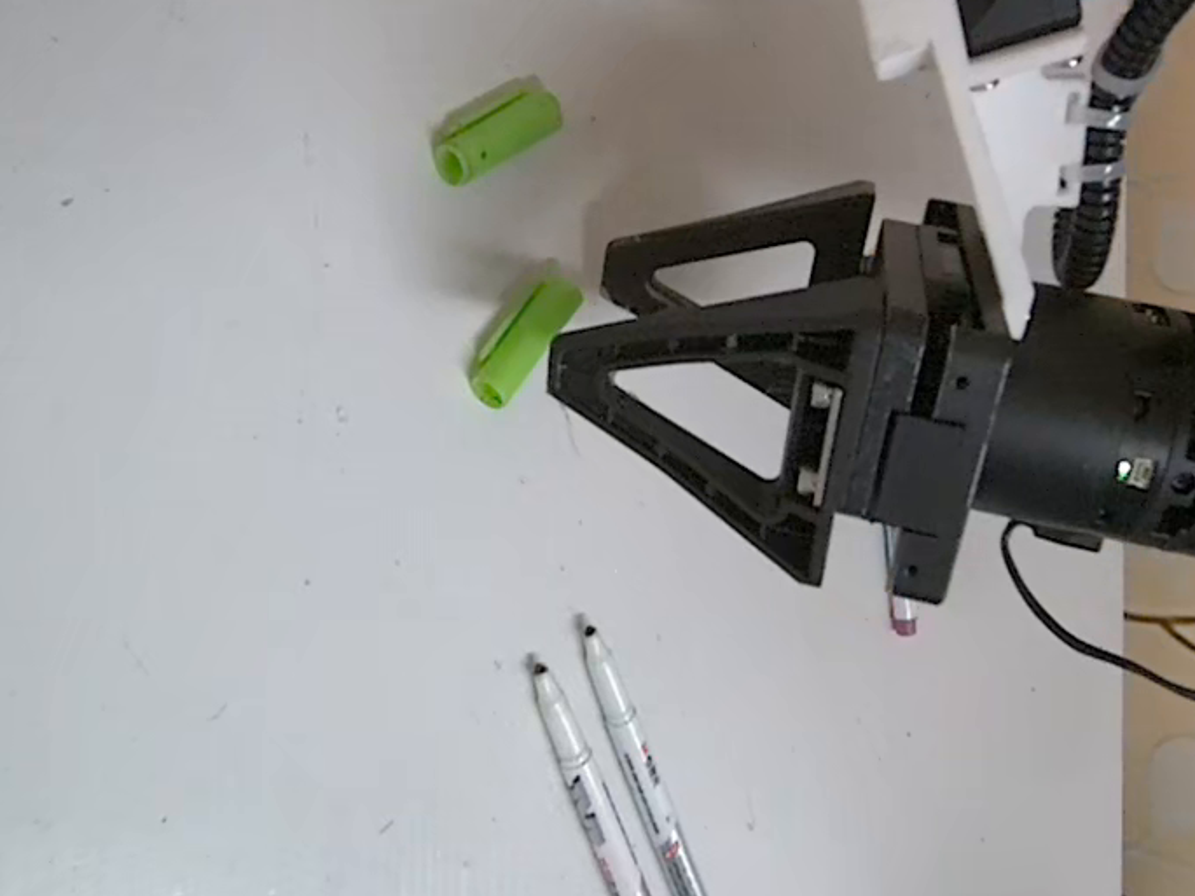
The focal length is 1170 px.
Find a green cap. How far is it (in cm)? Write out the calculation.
Position in the image: (524, 350)
Endpoints: (479, 398), (565, 279)
Size in pixels = sqrt((565 - 479)**2 + (398 - 279)**2) = 147 px
True size ~ 4.1 cm
Depth = focal length * true size / size in pixels = 1170 * 4.1 / 147 = 32.6 cm
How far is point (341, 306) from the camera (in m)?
0.276
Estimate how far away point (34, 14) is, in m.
0.222
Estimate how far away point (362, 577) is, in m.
0.280
